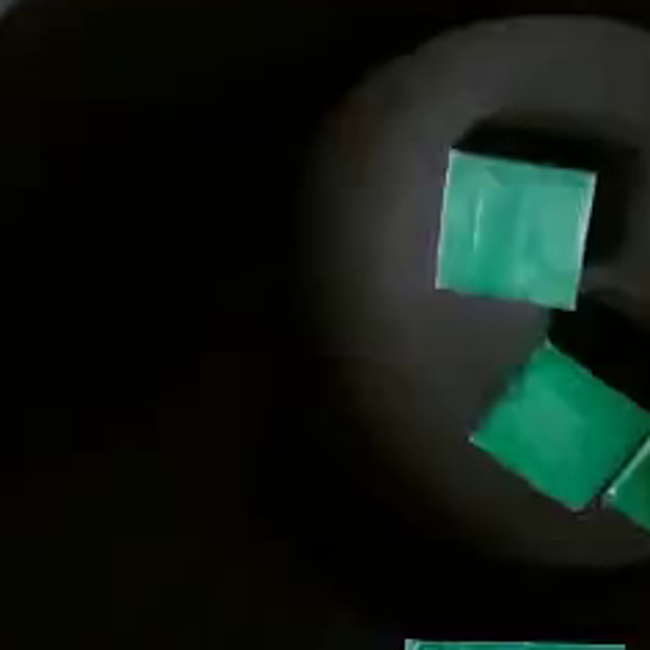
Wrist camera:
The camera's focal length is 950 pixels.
1. From this photo, how wide is the cube at (510, 213)?
0.9 inches
